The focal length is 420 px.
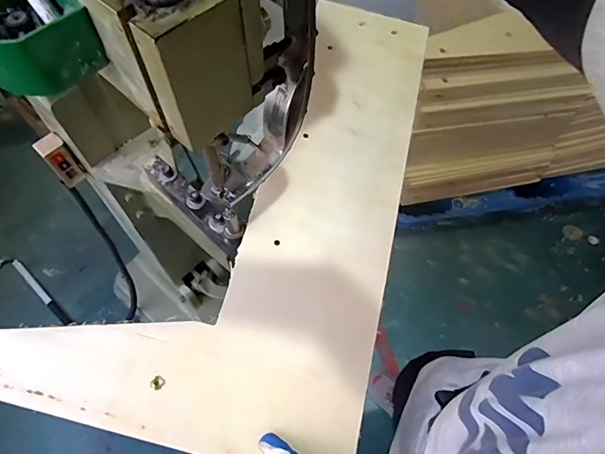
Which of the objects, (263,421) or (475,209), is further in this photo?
(475,209)

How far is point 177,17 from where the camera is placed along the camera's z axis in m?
0.306

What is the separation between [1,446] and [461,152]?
1721 millimetres

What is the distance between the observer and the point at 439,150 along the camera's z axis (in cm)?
135.6

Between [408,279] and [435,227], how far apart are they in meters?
0.252

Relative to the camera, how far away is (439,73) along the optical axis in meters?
1.106

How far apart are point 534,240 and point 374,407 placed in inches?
35.88

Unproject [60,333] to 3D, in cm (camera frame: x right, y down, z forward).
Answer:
(-32.2, 14.1, 53.5)

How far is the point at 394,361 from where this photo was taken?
4.587ft

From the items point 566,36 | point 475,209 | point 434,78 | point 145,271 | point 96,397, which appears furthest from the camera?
point 475,209

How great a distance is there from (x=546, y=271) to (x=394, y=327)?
636 mm

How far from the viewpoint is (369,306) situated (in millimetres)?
602

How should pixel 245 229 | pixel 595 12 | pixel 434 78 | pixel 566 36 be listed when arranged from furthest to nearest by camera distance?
pixel 434 78 → pixel 245 229 → pixel 566 36 → pixel 595 12

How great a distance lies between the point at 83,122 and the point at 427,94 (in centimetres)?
85.0

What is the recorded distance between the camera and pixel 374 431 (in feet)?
4.478

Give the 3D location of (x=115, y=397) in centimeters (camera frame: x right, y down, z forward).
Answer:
(-24.0, 21.8, 51.5)

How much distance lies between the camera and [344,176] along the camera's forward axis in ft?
2.231

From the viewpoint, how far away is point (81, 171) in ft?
2.923

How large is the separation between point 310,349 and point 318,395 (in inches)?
2.39

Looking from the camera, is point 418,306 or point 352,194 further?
point 418,306

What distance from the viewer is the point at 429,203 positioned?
1.581 m

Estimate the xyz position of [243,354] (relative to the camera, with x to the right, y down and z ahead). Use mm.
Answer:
(-81, 175, 559)

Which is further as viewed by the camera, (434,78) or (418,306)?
(418,306)
